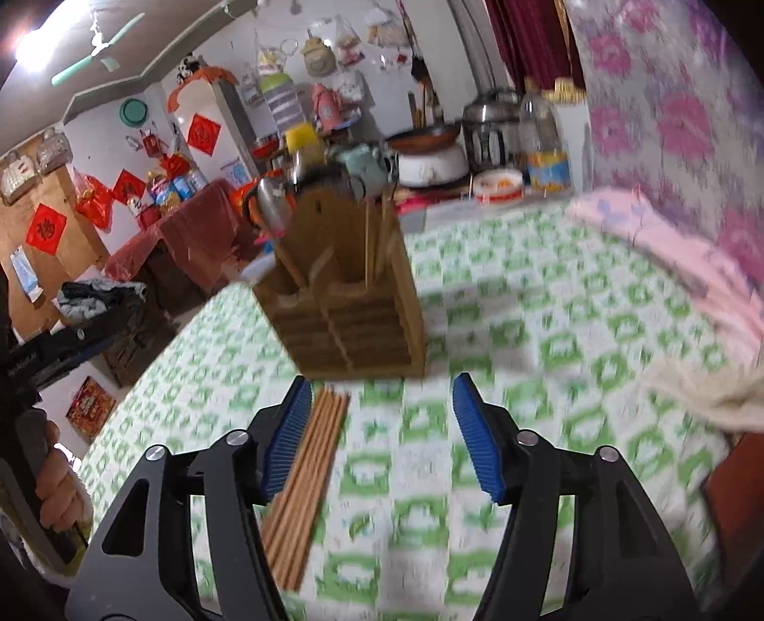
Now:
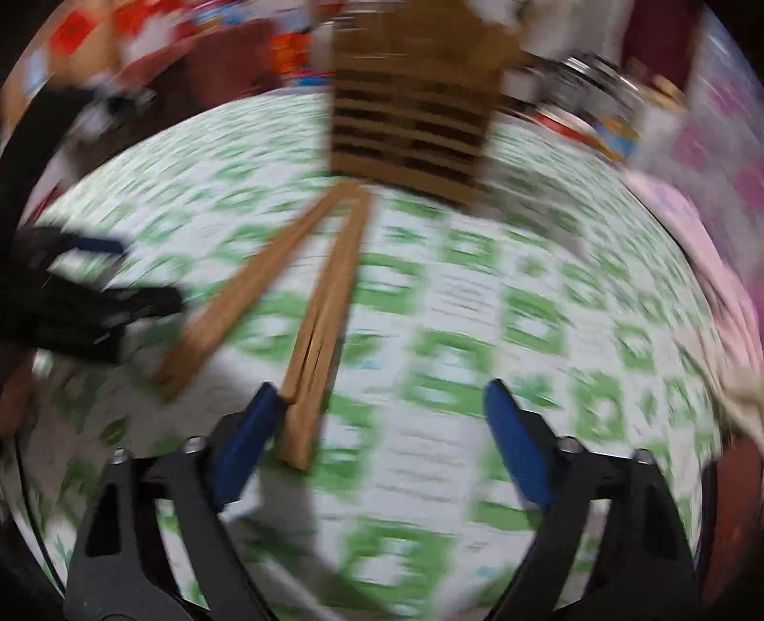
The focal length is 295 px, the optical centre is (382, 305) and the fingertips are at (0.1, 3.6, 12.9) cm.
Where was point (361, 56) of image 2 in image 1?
[282, 305]
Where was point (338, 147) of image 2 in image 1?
[306, 367]
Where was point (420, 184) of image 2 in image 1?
[376, 374]
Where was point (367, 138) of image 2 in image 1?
[322, 356]
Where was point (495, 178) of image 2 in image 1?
[442, 320]
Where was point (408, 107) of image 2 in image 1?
[338, 320]
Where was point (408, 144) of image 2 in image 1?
[353, 347]
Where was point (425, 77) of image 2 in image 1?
[338, 300]
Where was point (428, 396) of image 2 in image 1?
[407, 541]
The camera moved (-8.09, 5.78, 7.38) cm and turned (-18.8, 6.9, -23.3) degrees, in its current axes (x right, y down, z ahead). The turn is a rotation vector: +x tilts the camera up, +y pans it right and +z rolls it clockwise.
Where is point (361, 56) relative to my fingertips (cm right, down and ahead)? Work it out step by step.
Match in image 1: (282, 305)
Lens distortion: large, but it has little effect on this depth
Corrected for the turn = (282, 305) rotated by (18.8, -6.9, 23.3) degrees = (262, 150)
Shift in x = 262 − 361 = -99 px
Pixels from centre = 262 − 382 = -120 px
Depth = (focal length × move right − pixels from centre × move ahead) ÷ shift = (295 × (-8.09) − (-120) × 7.38) ÷ (-99) = (-2386.55 − (-885.6)) ÷ (-99) = -1500.95 ÷ (-99) = 15.2 cm
Right of the camera ≈ -1.5 cm
Down from the camera ≈ -17.6 cm
Offset = (right, down, depth) − fingertips = (-1.5, -17.6, 15.2) − (0.1, 3.6, 12.9) = (-1.6, -21.2, 2.3) cm
Would closing now pinch that exact spot? no
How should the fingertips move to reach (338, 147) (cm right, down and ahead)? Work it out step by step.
Match in image 1: (306, 367)
Lens distortion: too large to triangulate
Estimated depth ≈ 22.8 cm
Right of the camera ≈ -3.9 cm
Down from the camera ≈ -13.8 cm
Offset = (right, down, depth) − fingertips = (-3.9, -13.8, 22.8) − (0.1, 3.6, 12.9) = (-4.0, -17.4, 9.9) cm
Would closing now pinch that exact spot? no
